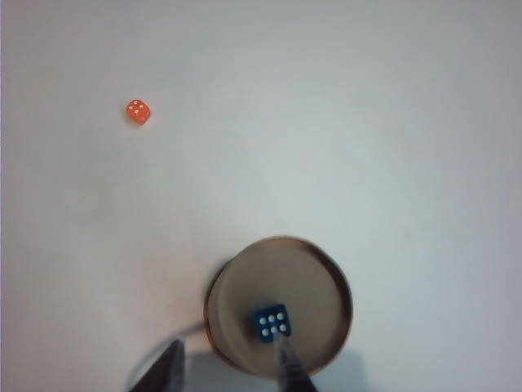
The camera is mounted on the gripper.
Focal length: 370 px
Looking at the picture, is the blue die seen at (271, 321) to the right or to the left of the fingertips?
Right.

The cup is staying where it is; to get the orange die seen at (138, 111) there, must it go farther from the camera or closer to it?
Closer.

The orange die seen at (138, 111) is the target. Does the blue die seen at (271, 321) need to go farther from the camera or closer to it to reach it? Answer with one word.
Farther.

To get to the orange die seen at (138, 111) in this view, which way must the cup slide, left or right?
Left.

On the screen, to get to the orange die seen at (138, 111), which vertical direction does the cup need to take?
Up.

